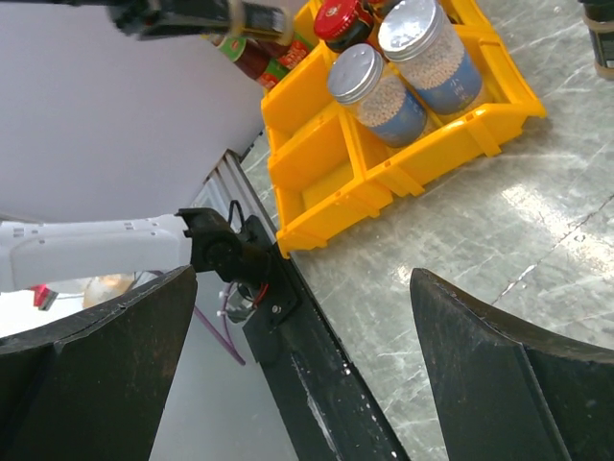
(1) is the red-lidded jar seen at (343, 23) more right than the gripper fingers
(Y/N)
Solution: Y
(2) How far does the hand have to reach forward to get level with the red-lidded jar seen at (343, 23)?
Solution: 360mm
